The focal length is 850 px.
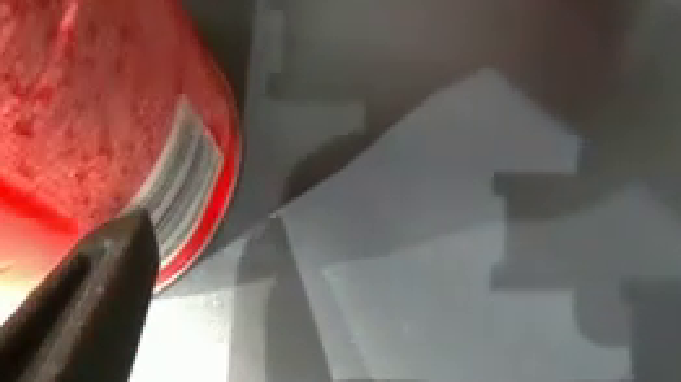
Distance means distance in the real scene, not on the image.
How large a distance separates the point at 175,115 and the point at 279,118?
0.067 m

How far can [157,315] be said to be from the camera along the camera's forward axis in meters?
0.191

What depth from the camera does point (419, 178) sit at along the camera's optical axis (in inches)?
7.75

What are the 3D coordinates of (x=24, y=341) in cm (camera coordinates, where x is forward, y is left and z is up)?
(10.0, 3.5, -1.7)

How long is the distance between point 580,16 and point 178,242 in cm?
11.0

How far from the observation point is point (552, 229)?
0.629 feet

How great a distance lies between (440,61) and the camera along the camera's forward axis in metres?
0.206

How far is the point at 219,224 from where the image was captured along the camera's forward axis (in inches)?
7.55

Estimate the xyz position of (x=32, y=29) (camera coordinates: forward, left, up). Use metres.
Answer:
(0.098, 0.033, 0.017)

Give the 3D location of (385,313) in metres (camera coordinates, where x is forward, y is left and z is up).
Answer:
(0.188, -0.010, -0.027)

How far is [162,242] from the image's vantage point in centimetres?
15.8

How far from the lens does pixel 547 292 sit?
18.8cm

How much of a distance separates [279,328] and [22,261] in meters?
0.071

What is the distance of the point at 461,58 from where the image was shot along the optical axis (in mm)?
206

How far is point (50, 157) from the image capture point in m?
0.113

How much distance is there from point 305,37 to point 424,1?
0.030 meters

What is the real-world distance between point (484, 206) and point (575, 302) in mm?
30

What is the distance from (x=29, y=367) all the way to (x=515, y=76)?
0.453ft
